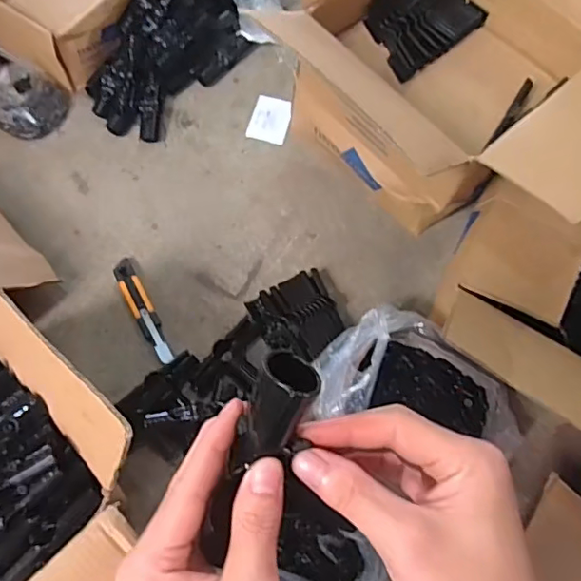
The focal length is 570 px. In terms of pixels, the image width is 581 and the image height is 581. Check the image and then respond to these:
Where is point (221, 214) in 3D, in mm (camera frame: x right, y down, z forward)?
(-116, -123, 935)

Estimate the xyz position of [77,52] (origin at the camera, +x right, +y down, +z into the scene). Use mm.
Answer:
(-359, -397, 952)

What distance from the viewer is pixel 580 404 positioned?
643mm

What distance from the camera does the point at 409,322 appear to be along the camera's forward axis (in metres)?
0.76

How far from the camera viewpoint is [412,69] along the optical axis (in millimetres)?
839

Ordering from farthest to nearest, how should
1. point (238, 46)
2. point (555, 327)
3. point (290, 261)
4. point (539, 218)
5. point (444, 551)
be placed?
point (238, 46)
point (290, 261)
point (539, 218)
point (555, 327)
point (444, 551)

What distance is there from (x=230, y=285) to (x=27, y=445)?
0.38 metres

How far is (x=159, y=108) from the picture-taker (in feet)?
3.25

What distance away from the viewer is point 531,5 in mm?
823

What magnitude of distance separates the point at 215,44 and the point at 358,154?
0.38 m

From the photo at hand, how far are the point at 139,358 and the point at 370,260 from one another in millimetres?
388

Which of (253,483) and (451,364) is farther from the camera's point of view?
(451,364)

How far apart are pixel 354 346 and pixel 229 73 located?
0.58 meters

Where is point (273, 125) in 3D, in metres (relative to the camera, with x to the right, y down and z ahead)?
(-0.033, -0.287, 1.011)

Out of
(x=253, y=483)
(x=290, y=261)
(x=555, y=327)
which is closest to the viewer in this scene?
(x=253, y=483)

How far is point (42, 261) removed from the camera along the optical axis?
2.727 ft

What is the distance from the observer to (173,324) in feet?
2.82

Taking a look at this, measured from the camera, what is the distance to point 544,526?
2.310 feet

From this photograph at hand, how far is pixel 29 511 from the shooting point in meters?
0.60

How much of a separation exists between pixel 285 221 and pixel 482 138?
31.6cm

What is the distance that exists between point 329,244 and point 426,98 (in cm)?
25.6

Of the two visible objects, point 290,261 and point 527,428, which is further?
point 290,261

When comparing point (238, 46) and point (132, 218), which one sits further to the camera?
point (238, 46)
